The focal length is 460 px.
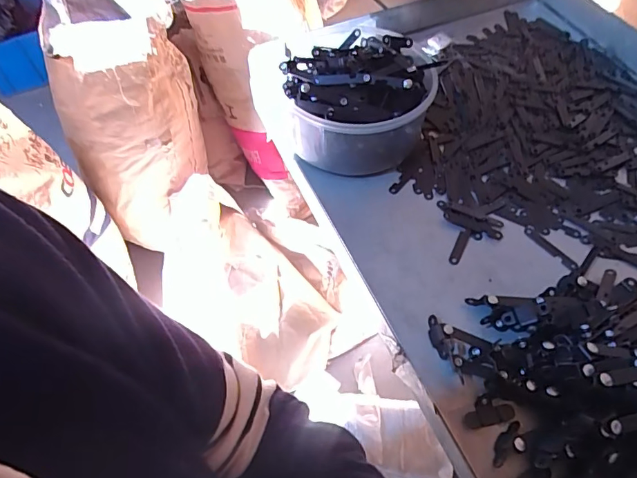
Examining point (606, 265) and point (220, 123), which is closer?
point (606, 265)

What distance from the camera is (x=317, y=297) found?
1.148 metres

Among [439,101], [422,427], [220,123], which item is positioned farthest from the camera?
[220,123]

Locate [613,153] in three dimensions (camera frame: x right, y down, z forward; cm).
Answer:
(28.9, -8.4, 45.5)

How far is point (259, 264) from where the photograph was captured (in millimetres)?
1116

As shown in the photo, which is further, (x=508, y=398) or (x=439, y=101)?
(x=439, y=101)

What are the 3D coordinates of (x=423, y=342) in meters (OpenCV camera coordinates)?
(0.081, 0.079, 0.356)

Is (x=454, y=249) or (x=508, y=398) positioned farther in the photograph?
(x=454, y=249)

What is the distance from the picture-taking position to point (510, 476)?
302mm

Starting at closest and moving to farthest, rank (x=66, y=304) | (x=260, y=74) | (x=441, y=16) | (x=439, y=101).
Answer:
1. (x=66, y=304)
2. (x=439, y=101)
3. (x=441, y=16)
4. (x=260, y=74)

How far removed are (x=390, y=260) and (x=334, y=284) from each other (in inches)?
28.56

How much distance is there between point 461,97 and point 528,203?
15.3cm

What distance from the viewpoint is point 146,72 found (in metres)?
1.007

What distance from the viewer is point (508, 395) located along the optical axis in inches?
12.77

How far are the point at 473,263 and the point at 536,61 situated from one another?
0.301 meters

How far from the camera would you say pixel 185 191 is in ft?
3.906

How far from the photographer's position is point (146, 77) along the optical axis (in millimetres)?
1009

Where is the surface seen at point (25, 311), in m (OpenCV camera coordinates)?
(-0.109, 0.027, 0.174)

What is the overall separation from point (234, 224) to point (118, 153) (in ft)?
1.065

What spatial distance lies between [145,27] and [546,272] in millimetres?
928

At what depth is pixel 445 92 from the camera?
51.1cm

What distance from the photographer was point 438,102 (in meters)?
0.498

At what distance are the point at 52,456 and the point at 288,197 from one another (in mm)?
1320
